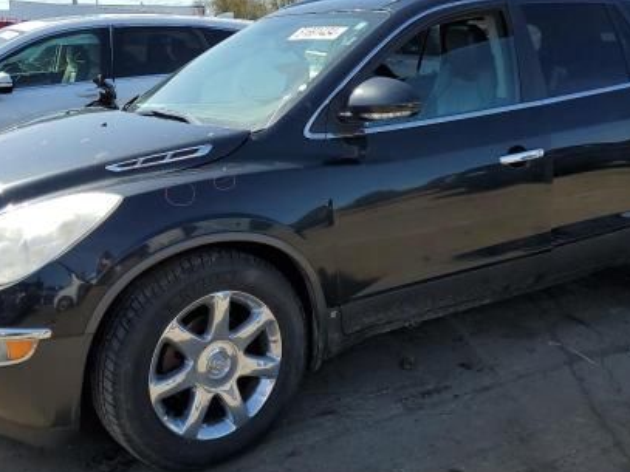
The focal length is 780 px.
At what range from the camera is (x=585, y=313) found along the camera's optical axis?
15.0 ft

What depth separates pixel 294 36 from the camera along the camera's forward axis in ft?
12.5

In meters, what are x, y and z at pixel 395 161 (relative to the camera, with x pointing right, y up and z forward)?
(0.34, 0.31, 3.26)

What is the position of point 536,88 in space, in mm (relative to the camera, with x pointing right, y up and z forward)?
(1065, 708, 3709)

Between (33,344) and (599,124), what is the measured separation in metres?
2.81

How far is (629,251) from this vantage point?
4220mm

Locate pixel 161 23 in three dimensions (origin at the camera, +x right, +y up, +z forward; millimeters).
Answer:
(-1356, 1878, 6851)

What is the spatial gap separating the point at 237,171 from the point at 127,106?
1.33m

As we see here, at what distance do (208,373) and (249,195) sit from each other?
2.23 ft

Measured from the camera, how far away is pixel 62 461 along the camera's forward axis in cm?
311

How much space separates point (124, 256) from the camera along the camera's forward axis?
2657mm

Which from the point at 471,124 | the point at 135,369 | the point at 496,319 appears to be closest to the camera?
the point at 135,369

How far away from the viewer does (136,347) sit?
8.96 feet

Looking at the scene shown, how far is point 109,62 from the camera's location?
6.59 m

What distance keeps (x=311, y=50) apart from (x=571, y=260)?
169 centimetres

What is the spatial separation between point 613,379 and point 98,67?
189 inches

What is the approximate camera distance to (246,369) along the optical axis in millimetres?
3027

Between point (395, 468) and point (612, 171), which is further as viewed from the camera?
point (612, 171)

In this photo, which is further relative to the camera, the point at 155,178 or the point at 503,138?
the point at 503,138

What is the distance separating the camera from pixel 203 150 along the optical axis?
2981 millimetres

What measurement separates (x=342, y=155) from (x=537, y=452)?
55.7 inches

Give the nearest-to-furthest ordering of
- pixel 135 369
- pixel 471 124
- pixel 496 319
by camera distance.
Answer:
pixel 135 369, pixel 471 124, pixel 496 319
